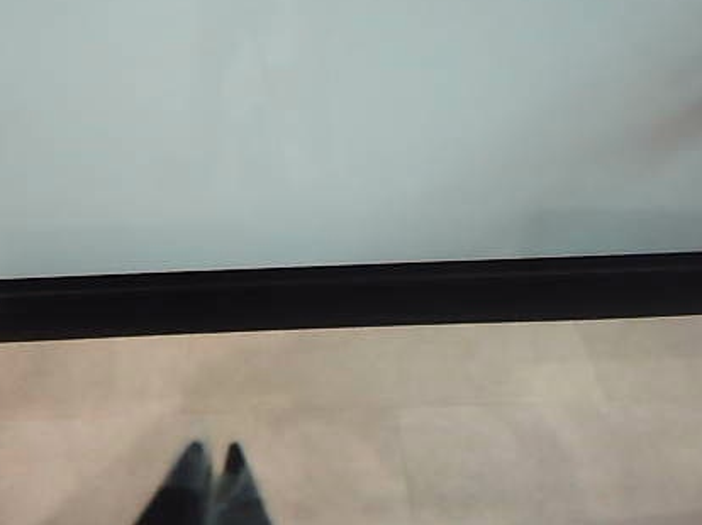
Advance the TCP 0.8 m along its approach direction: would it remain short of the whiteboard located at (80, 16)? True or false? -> false
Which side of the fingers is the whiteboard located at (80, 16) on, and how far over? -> 108 mm left
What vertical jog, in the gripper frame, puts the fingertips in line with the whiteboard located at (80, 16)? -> 55 mm down
